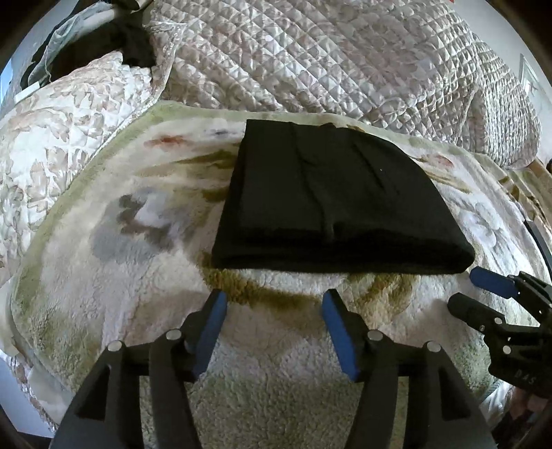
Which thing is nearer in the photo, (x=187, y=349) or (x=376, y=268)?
(x=187, y=349)

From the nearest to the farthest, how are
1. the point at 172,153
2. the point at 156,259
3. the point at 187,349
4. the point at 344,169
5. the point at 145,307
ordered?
the point at 187,349, the point at 145,307, the point at 156,259, the point at 344,169, the point at 172,153

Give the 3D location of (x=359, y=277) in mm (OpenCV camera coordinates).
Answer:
(58, 27, 132)

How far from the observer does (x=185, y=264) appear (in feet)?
0.431

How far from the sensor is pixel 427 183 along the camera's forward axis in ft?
0.556

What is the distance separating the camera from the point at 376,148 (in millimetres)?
196

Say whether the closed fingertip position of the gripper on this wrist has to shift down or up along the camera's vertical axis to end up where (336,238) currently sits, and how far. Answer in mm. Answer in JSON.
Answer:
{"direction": "up", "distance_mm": 34}

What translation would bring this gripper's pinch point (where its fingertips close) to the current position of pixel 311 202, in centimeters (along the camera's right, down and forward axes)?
(2.6, -5.8, 0.8)

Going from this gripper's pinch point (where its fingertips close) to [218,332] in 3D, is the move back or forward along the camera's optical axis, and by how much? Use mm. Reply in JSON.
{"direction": "back", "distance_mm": 35}

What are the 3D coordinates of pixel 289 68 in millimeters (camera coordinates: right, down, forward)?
(35, -345, 332)

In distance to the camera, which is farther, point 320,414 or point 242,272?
point 242,272

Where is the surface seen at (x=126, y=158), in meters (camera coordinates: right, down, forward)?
(-0.181, -0.097, 0.204)

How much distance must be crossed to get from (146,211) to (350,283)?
0.557 feet

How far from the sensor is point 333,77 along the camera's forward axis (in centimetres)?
34.3

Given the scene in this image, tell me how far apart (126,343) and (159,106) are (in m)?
0.415

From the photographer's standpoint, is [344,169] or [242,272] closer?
[242,272]

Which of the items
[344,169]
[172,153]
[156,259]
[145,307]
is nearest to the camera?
[145,307]

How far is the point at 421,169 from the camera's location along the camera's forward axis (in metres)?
0.187

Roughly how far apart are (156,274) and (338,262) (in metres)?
0.118

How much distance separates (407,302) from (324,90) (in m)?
0.427

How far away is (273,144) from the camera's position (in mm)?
187

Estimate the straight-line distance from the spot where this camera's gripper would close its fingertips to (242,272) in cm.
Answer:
2.3

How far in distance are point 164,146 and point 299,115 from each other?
0.850 feet

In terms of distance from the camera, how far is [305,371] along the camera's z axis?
0.303 ft

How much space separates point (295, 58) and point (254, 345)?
0.481 m

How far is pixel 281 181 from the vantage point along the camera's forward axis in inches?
6.03

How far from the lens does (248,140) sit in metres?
0.191
